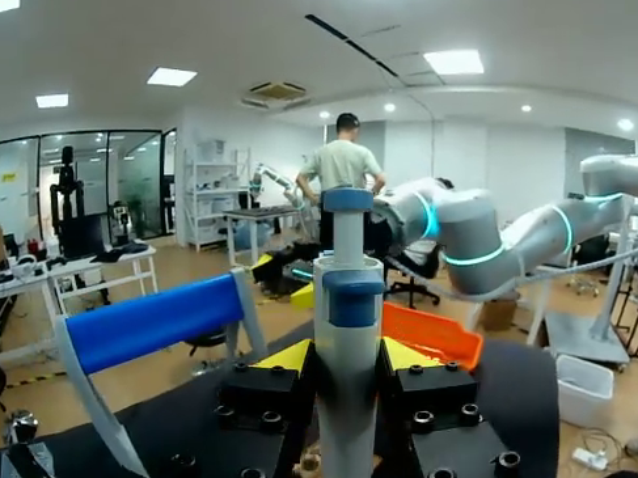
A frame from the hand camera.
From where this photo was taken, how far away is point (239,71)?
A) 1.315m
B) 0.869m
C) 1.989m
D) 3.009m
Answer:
D)
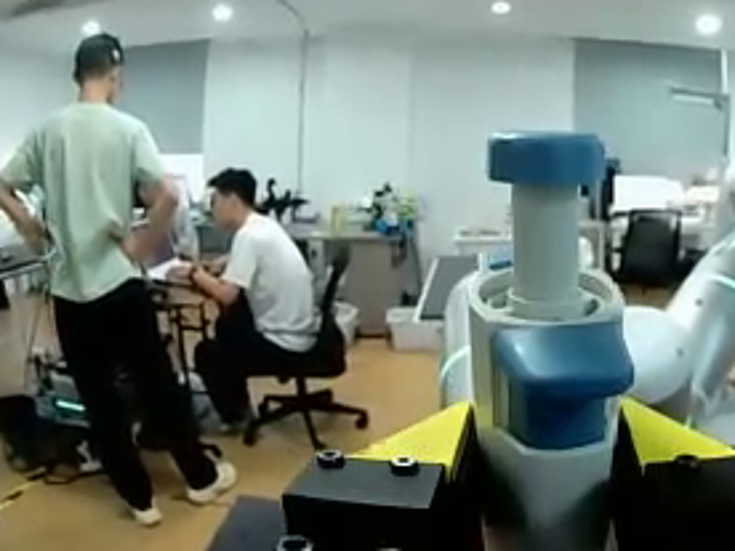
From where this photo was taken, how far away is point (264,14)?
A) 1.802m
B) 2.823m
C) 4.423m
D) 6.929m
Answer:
C)
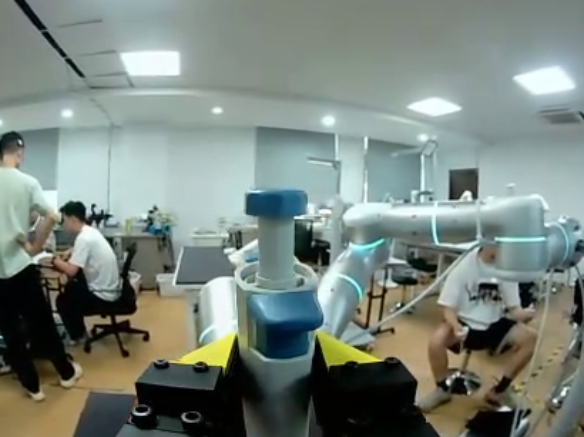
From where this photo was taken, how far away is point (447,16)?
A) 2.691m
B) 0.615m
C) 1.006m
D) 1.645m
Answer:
D)
